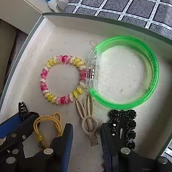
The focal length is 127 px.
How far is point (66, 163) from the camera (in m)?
0.08
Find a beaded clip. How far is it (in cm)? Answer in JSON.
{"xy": [126, 122], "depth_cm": 11.7}
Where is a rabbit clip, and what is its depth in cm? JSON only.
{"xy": [88, 123], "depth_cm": 13.6}
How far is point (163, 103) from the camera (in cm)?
10.7
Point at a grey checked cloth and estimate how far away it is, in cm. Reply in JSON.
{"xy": [171, 7], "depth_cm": 11.0}
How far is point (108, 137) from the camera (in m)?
0.10
